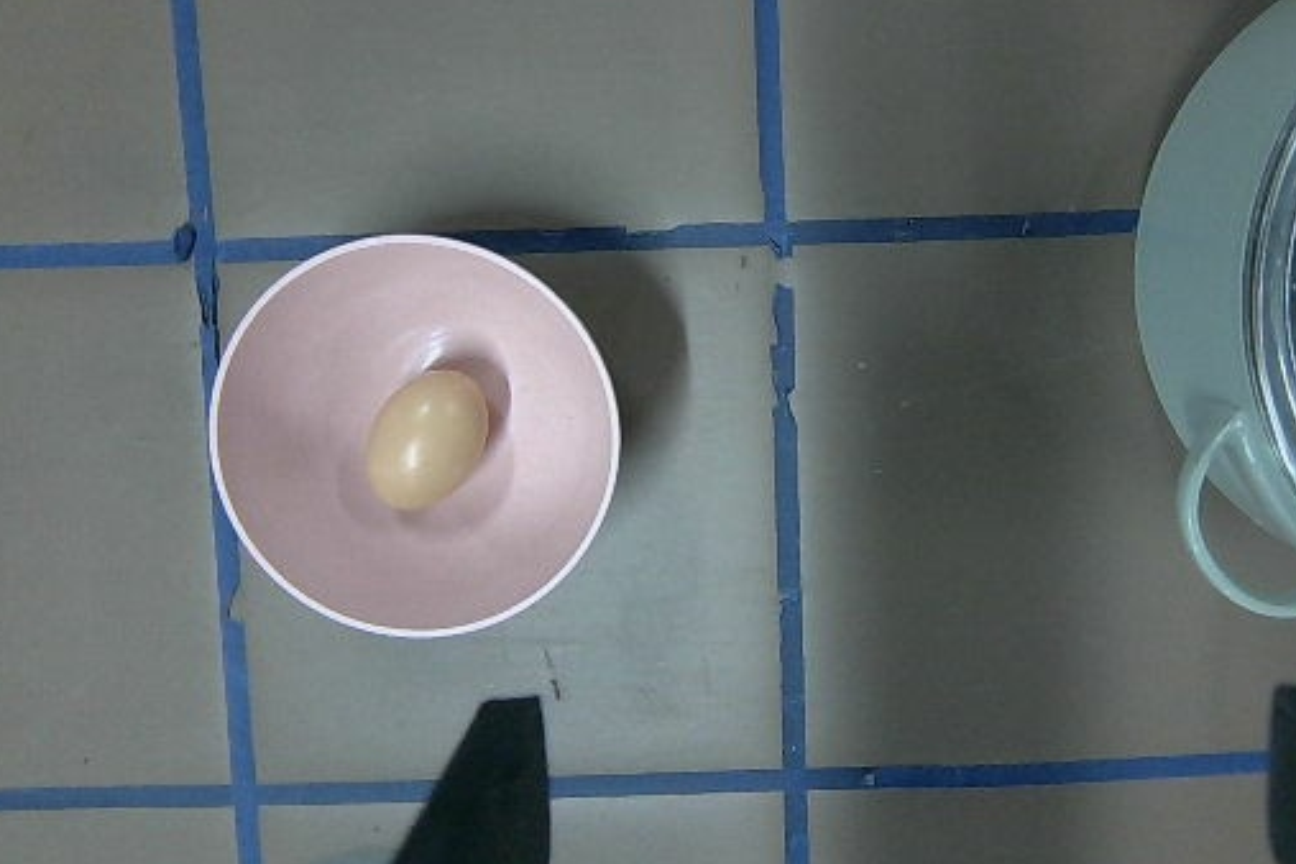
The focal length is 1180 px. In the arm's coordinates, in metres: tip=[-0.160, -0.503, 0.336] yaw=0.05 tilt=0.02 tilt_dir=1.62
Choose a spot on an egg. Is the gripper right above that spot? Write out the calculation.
Egg: pixel (425, 443)
Where the gripper would land: (837, 364)
Error right in the image ~ -0.163 m
Error up in the image ~ -0.025 m
Image right, in the arm's axes = (cos(yaw), sin(yaw)) = (cos(0.05), sin(0.05)) = (0.999, 0.050)
Image up, in the arm's axes = (-sin(yaw), cos(yaw)) = (-0.050, 0.999)
Move = error right * image right + error up * image up = -0.163 * (0.999, 0.050) + (-0.025) * (-0.050, 0.999) = (-0.162, -0.033) m
Target = tip + move = (-0.160, -0.503) + (-0.162, -0.033) = (-0.322, -0.536) m
Length of the move = sqrt((-0.162)**2 + (-0.033)**2) = 0.165 m
Lined up (within 0.02 m)? 0.165 >= 0.02, so no
